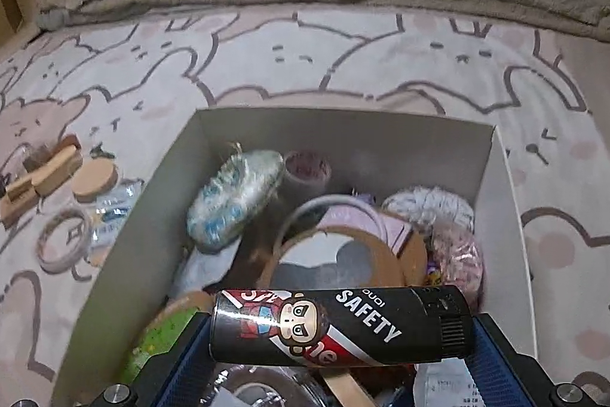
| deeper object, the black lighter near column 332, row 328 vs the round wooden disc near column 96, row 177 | round wooden disc |
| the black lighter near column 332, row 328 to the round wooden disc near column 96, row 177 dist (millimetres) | 424 |
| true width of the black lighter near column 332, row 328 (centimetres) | 2.3 |
